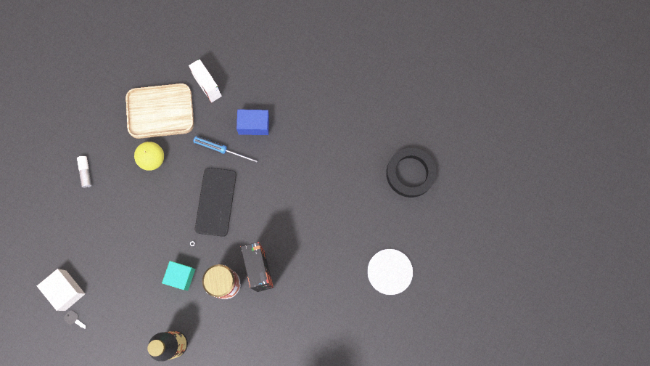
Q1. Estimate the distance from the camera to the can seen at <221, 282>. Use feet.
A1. about 4.0 feet

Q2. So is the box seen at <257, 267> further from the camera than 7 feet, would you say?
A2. no

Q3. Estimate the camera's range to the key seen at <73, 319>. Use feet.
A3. about 4.2 feet

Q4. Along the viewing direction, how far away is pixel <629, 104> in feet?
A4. about 4.8 feet

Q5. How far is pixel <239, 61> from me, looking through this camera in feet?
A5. about 4.7 feet

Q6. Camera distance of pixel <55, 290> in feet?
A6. about 4.1 feet

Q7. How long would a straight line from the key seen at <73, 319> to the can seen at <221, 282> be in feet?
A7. about 1.2 feet

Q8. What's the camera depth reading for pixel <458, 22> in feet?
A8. about 4.9 feet

